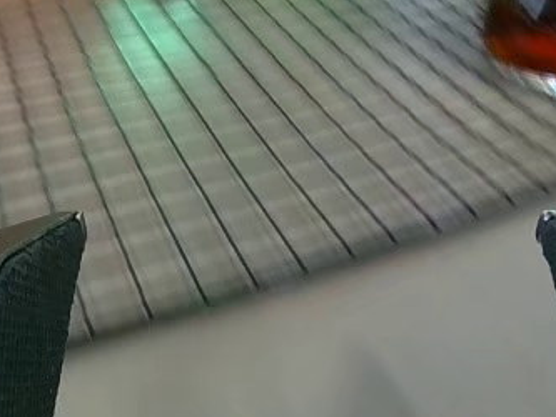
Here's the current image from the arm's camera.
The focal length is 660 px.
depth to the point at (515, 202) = 18.2 centimetres
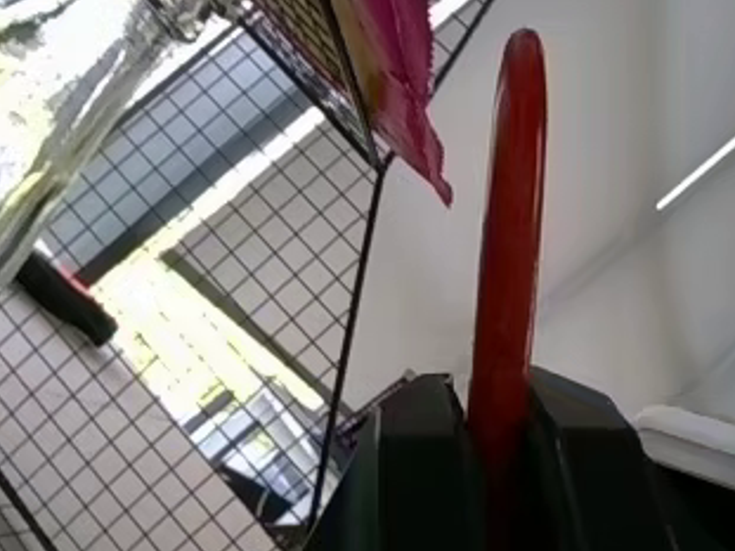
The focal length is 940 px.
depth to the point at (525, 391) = 8.2 centimetres
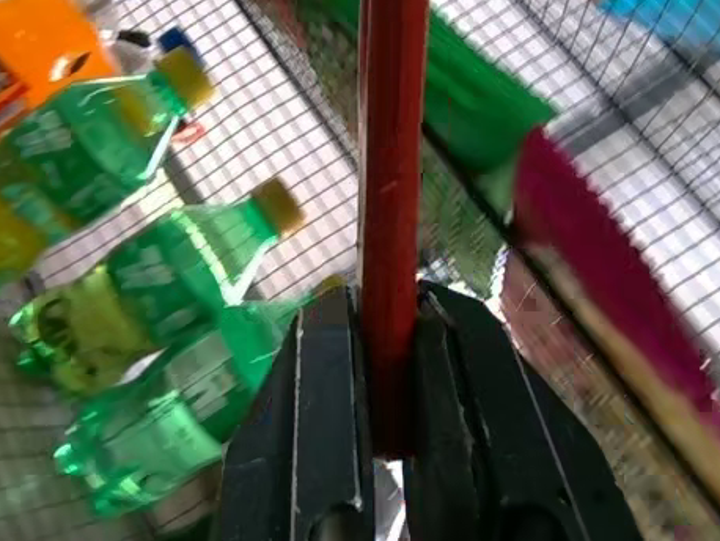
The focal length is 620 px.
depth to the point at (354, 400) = 6.9 centimetres
